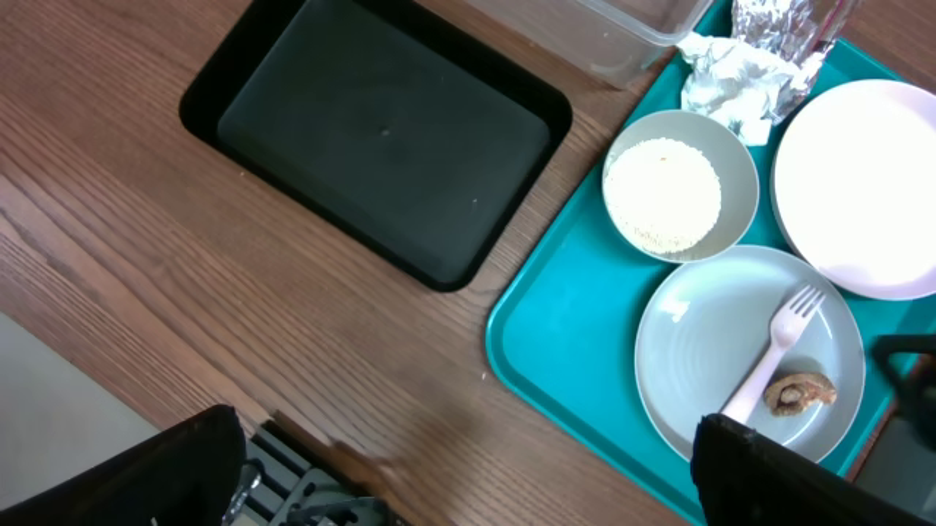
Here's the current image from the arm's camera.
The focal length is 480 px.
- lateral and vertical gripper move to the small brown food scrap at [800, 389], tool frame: right 26cm and down 18cm
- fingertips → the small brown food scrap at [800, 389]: 39cm
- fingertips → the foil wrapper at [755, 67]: 41cm
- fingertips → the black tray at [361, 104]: 37cm
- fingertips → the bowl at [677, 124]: 36cm
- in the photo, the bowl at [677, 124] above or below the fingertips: above
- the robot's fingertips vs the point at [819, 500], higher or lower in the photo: higher
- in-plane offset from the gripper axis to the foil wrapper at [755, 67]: right 23cm and up 5cm
